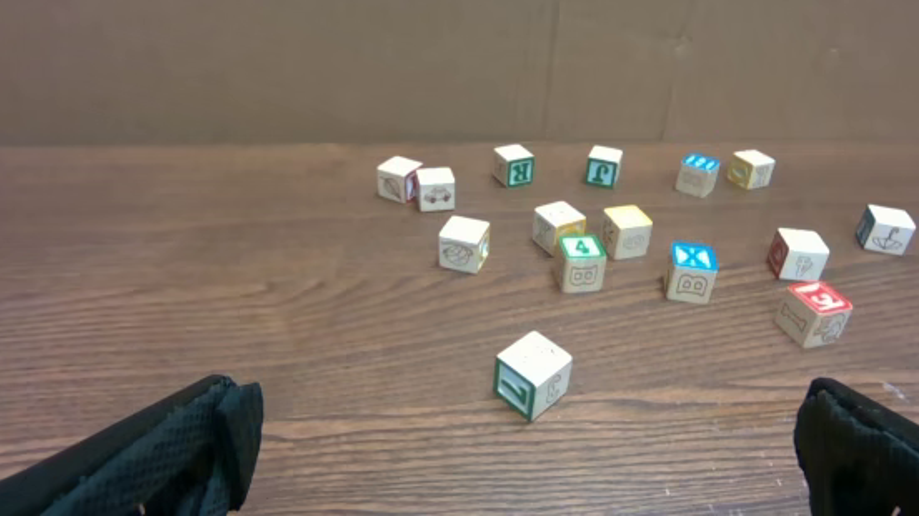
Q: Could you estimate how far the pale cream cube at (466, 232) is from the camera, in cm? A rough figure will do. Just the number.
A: 40
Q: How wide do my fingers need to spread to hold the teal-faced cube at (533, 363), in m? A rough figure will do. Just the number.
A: 0.04
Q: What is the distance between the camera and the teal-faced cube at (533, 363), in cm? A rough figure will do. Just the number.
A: 29
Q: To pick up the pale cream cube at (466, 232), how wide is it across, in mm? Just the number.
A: 36
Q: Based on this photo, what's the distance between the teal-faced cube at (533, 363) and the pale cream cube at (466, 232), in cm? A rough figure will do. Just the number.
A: 14
